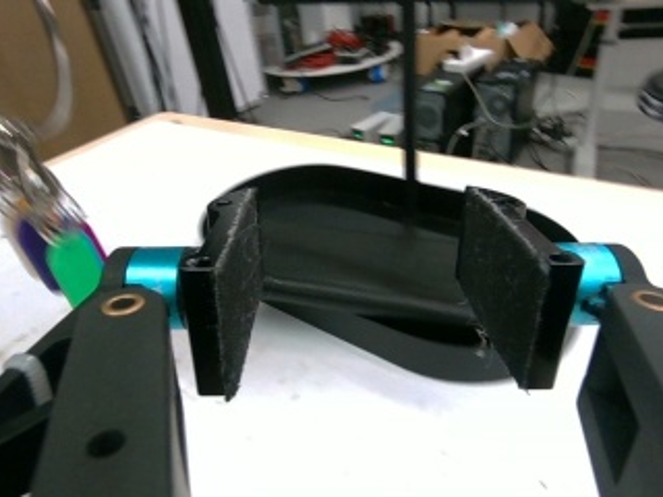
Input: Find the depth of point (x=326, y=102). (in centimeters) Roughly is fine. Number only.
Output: 263
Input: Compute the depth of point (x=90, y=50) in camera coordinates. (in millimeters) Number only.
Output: 1654
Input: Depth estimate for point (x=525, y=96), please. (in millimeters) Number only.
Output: 1669
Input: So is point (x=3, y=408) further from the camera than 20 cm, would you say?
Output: no
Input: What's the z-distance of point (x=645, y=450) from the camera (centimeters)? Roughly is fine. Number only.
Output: 6
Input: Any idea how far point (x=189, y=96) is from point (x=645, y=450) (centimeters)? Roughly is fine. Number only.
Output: 210
